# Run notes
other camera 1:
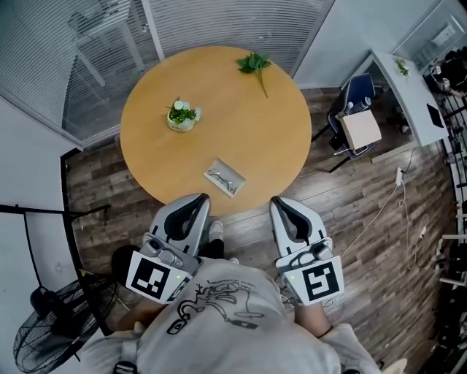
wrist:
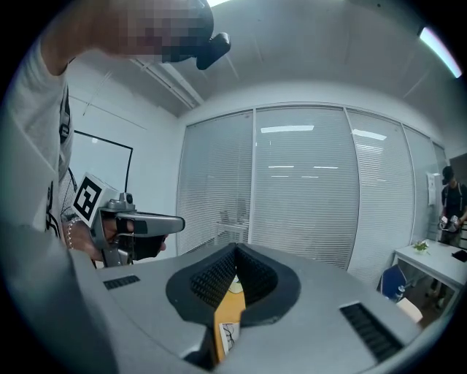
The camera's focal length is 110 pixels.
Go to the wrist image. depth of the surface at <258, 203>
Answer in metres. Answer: 1.15
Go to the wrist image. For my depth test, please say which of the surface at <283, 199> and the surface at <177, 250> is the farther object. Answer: surface at <177, 250>
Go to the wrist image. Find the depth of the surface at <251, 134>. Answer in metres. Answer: 1.29
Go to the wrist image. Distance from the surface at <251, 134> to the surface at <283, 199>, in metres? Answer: 0.87
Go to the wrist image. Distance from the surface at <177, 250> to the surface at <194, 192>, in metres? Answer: 0.96
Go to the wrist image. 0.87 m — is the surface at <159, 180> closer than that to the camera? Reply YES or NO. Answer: NO
